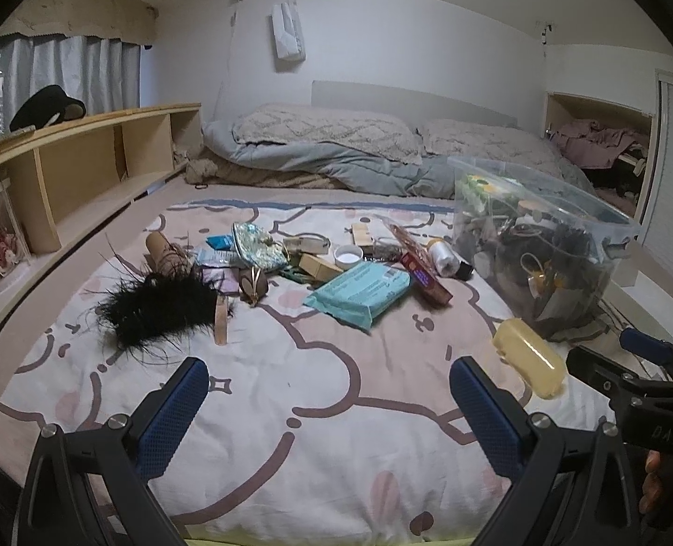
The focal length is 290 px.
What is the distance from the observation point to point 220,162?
0.923 meters

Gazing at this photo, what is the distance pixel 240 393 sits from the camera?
25.5 centimetres

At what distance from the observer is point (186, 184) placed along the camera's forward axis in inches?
35.83

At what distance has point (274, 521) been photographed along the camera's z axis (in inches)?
6.01

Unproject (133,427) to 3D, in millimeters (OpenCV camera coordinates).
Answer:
(-58, 45, 58)

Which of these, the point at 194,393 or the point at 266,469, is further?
the point at 266,469

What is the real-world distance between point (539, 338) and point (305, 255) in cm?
37.4

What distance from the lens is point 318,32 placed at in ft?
3.313

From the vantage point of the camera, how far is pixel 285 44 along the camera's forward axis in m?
1.034

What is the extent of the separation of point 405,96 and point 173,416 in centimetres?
147.7

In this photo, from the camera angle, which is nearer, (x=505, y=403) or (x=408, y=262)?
(x=505, y=403)

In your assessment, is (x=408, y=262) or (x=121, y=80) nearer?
(x=408, y=262)

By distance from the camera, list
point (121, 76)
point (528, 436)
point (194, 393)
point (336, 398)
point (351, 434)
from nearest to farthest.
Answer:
1. point (528, 436)
2. point (194, 393)
3. point (351, 434)
4. point (336, 398)
5. point (121, 76)

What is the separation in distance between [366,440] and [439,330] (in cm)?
19.1

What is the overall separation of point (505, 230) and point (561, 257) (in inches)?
5.54

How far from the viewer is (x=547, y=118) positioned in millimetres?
1147

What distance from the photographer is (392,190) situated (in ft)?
3.022

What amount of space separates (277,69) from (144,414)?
1484mm

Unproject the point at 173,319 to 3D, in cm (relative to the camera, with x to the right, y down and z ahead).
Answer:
(-21.2, 6.1, 32.9)

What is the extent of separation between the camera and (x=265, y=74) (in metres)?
1.124

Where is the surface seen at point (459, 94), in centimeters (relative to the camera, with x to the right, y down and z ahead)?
(62.8, -90.4, 115.3)

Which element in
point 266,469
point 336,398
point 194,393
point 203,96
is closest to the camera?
point 194,393

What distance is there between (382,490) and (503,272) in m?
0.415
